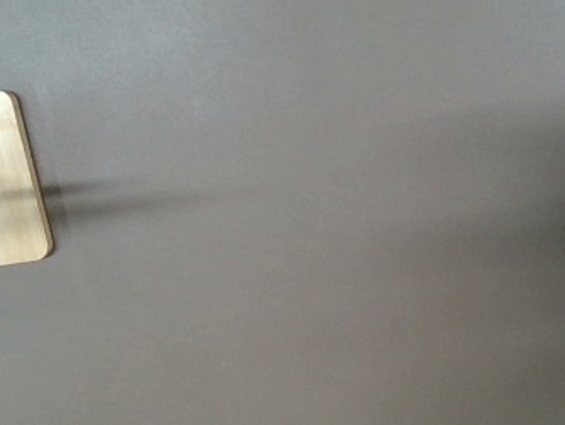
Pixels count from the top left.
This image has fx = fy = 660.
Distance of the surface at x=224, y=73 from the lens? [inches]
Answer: 23.6 inches
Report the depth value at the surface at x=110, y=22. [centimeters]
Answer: 59.7 centimeters
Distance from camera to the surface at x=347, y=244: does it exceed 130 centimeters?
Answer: No
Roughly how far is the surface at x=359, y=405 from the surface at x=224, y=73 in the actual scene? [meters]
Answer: 0.351 meters
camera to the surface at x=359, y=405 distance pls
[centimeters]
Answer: 65.8 centimeters
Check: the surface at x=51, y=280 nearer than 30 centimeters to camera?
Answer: No
